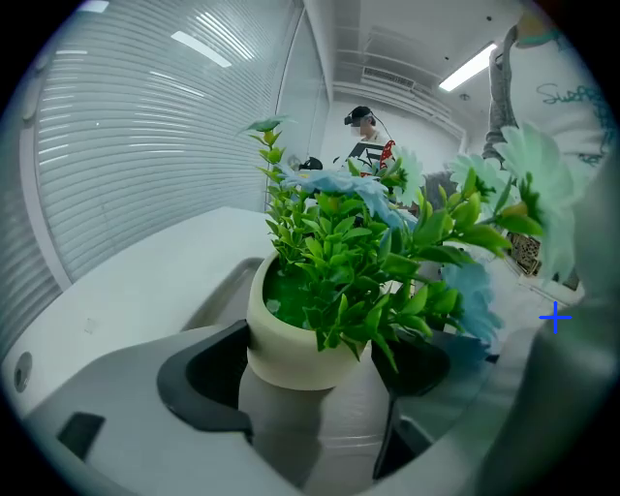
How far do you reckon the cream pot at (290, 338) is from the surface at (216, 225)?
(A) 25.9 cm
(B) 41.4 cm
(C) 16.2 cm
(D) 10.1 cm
(B)
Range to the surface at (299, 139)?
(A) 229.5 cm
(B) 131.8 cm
(B)
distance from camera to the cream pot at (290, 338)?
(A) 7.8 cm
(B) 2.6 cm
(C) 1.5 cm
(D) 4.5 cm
(A)
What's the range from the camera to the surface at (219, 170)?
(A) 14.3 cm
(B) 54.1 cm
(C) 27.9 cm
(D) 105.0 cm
(B)
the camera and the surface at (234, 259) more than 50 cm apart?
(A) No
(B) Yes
(A)
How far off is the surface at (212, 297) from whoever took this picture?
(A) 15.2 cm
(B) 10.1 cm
(A)
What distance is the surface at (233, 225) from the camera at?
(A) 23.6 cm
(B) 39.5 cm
(B)
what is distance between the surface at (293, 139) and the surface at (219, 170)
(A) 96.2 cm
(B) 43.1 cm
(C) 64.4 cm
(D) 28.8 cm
(A)
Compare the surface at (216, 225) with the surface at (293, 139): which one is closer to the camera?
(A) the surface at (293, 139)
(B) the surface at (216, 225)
(B)
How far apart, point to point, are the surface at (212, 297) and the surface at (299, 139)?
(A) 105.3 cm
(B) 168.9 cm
(B)
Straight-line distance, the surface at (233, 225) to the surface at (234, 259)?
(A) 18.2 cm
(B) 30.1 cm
(A)
